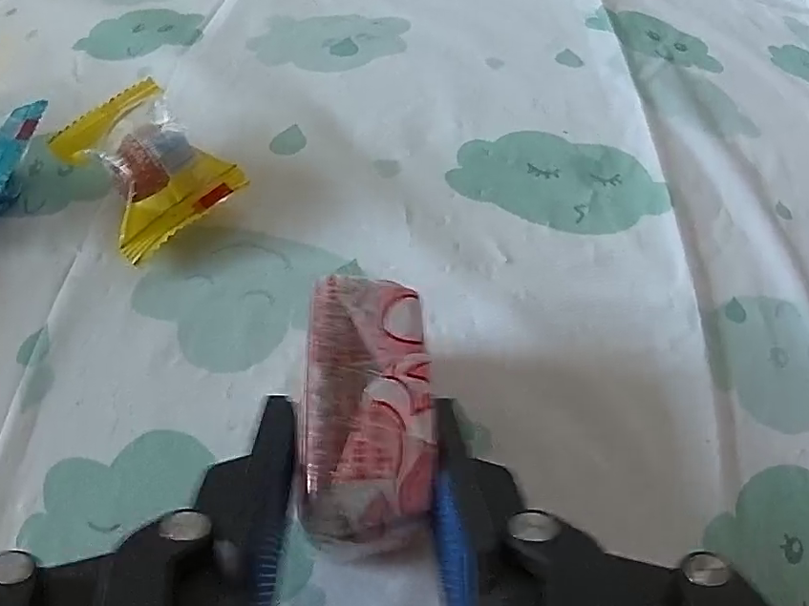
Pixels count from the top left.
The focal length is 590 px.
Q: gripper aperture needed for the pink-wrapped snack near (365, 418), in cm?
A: 2.4 cm
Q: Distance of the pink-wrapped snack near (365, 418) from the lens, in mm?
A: 100 mm
